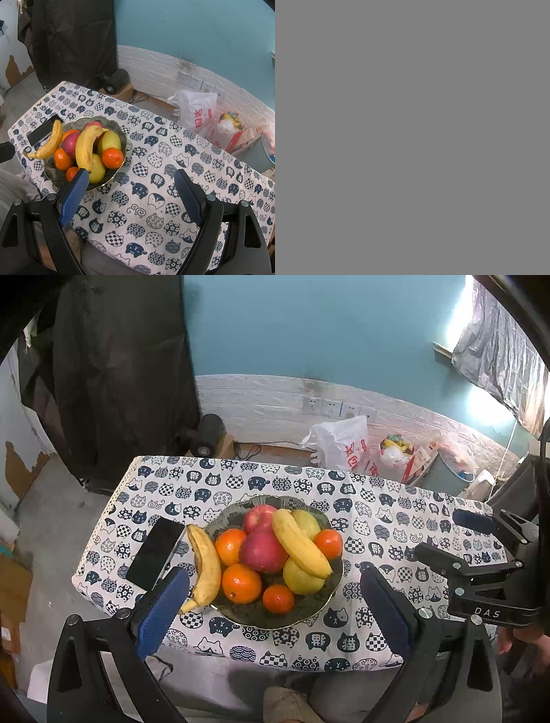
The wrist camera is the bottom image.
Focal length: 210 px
the bowl @ column 309, row 614 observed depth: 10.4 inches.
nearer the camera, the spot at pixel column 204, row 641 or the spot at pixel column 226, row 667: The spot at pixel column 204, row 641.
the spot at pixel column 210, row 665 depth (from camera): 25.3 inches.
distance camera to the spot at pixel column 209, row 604: 10.8 inches.
